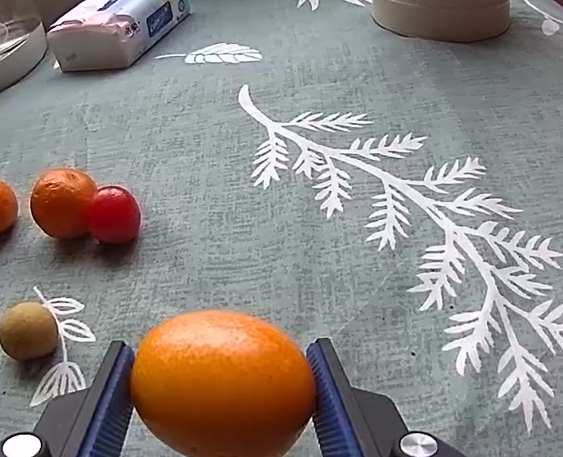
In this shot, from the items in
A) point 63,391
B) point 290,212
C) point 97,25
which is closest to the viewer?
point 63,391

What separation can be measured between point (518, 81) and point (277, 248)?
0.21 metres

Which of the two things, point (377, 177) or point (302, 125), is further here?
point (302, 125)

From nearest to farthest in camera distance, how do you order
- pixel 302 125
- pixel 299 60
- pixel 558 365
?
pixel 558 365, pixel 302 125, pixel 299 60

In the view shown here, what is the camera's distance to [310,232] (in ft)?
0.73

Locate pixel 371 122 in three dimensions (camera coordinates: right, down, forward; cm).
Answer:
(5.3, -6.2, 28.1)

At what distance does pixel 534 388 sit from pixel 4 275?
258mm

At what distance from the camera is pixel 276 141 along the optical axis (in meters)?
0.28

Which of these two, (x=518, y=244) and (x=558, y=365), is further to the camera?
(x=518, y=244)

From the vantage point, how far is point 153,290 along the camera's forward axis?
0.701ft

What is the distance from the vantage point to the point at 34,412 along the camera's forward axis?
0.17 metres

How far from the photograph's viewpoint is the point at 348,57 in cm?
33.6

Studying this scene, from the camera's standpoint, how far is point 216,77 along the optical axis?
345 millimetres

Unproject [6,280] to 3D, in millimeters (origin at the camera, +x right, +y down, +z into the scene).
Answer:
(-146, 28, 234)

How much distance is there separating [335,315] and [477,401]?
6.5 centimetres

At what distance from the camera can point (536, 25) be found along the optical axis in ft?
1.16

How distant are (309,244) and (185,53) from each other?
26.0cm

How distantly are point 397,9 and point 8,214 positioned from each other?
32.5cm

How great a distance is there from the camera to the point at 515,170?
0.769 feet

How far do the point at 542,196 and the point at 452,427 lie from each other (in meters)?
0.13

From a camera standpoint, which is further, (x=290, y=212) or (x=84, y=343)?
(x=290, y=212)

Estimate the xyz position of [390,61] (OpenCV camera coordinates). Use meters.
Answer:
(0.079, -0.118, 0.330)

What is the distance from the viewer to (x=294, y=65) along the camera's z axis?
0.34m
